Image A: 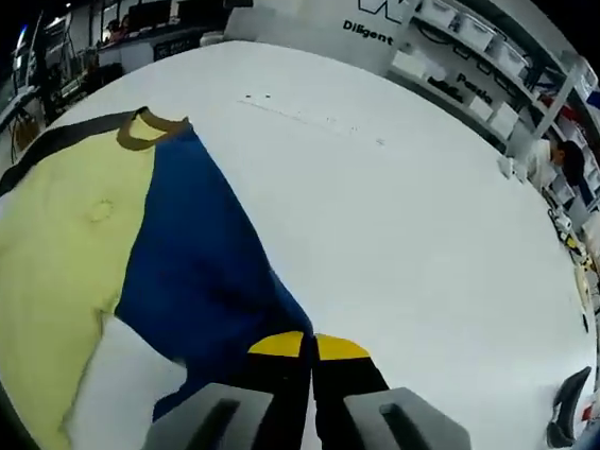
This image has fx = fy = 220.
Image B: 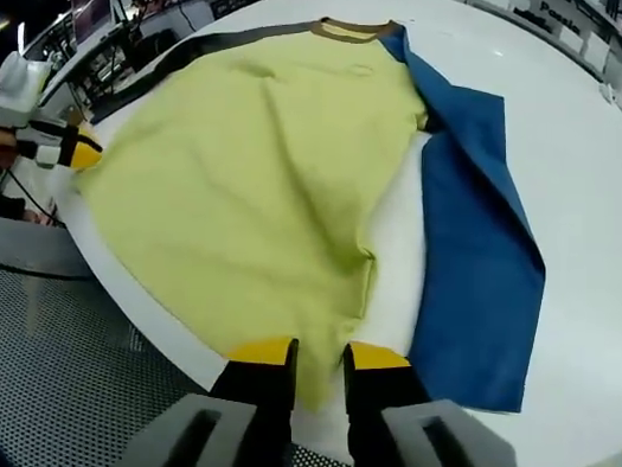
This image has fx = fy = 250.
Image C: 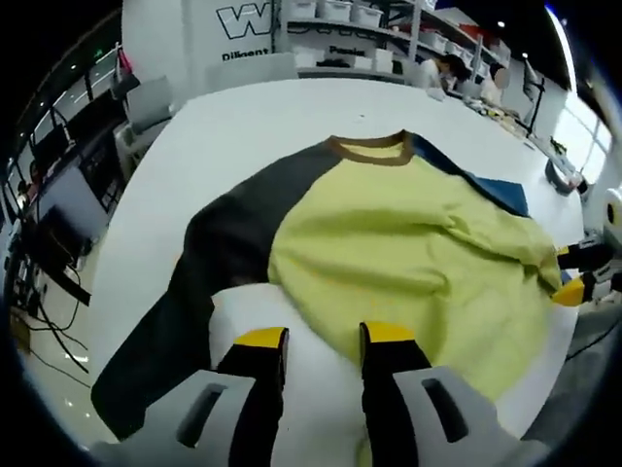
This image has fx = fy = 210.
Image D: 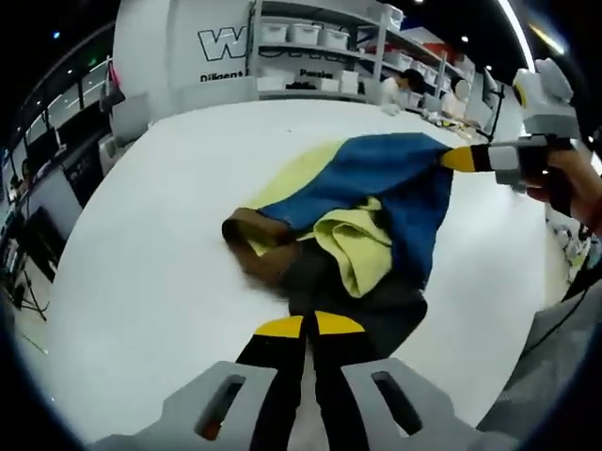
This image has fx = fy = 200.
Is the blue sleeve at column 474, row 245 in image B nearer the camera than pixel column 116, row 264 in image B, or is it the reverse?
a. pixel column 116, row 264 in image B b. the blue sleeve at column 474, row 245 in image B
b
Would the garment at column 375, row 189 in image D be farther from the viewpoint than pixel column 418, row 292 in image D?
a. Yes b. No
a
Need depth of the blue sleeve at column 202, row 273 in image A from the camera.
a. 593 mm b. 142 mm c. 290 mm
b
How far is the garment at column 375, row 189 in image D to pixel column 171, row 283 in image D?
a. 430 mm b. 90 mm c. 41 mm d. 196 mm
d
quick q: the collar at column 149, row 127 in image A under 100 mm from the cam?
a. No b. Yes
a
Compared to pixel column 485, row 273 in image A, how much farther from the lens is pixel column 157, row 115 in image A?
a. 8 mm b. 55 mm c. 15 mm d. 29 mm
b
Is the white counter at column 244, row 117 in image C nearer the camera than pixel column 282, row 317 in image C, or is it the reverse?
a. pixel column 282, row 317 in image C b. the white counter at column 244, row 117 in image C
a
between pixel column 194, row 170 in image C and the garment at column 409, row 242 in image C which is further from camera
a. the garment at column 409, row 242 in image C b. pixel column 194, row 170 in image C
b
